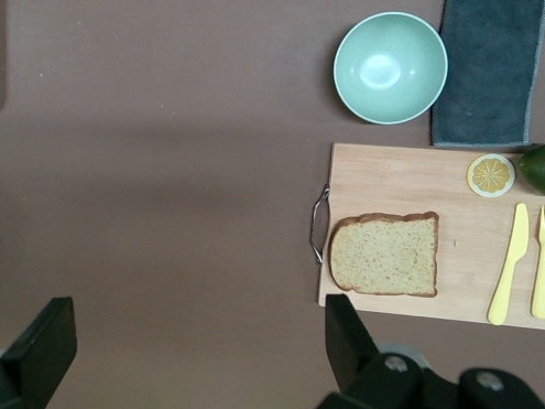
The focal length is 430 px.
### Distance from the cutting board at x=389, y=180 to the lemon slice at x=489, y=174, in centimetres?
12.7

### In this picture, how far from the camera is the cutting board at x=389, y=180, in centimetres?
57.1

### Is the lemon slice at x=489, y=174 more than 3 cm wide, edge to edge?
Yes

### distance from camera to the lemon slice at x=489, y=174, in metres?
0.552

